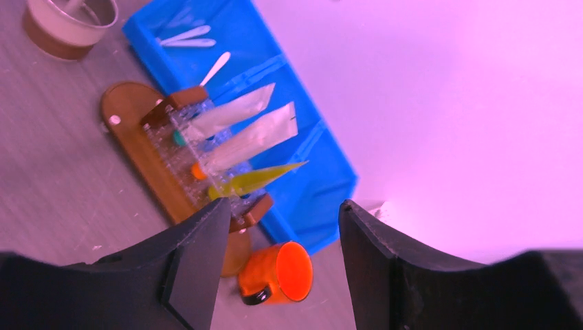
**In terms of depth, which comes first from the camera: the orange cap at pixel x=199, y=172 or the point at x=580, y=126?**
orange cap at pixel x=199, y=172

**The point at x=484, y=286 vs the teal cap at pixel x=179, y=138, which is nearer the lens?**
point at x=484, y=286

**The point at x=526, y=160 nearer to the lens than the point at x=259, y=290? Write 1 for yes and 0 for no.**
0

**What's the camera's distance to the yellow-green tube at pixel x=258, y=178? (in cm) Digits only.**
37.1

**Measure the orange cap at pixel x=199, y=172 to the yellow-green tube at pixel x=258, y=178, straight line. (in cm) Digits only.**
8.2

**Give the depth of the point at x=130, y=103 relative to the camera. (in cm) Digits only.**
39.4

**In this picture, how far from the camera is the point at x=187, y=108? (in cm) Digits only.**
37.4

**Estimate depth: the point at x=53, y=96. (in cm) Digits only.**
35.0

